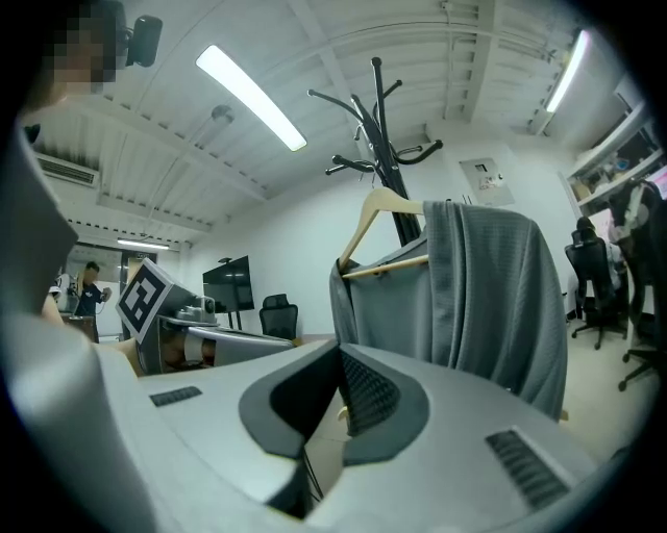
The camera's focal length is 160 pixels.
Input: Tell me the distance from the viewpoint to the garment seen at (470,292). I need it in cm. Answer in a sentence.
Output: I'd say 14 cm.
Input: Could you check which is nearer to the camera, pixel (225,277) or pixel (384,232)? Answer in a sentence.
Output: Pixel (384,232) is closer to the camera.
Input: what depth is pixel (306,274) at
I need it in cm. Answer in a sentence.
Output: That's 191 cm.
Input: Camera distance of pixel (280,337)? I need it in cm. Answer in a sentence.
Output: The camera is 172 cm from pixel (280,337).
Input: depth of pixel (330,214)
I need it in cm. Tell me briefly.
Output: 191 cm.
